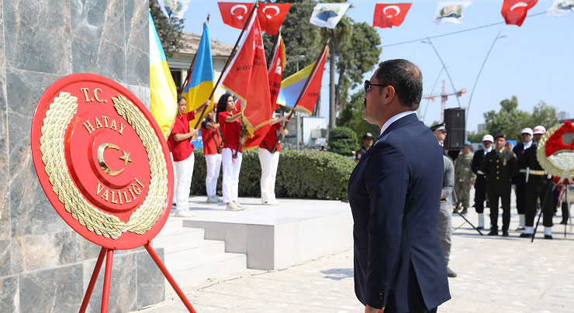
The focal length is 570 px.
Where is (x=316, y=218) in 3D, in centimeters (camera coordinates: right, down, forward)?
(43, 92, 845)

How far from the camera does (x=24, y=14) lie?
4.17m

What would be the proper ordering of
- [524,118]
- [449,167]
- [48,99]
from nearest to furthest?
[48,99] < [449,167] < [524,118]

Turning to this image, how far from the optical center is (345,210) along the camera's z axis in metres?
9.50

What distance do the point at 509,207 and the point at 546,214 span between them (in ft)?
2.29

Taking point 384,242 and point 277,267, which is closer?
point 384,242

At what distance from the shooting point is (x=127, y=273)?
16.7 feet

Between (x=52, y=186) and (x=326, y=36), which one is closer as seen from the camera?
(x=52, y=186)

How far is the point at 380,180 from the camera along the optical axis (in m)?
2.37

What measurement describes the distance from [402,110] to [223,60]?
104 feet

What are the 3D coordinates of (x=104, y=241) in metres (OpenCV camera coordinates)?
(-0.95, 0.44, 2.99)

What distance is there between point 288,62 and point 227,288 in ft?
119

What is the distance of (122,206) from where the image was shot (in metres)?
3.20

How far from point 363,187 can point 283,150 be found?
36.2 feet

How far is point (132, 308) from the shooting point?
16.9 feet

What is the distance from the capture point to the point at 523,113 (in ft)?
259

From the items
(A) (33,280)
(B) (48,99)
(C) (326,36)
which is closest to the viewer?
(B) (48,99)

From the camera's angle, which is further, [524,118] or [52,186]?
[524,118]

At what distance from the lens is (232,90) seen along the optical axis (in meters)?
9.46

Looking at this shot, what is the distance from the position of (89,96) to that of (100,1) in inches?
76.7

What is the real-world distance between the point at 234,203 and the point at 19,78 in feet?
19.0

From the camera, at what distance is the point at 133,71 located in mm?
5230

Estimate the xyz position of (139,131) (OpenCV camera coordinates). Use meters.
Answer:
(-0.91, -0.16, 3.52)
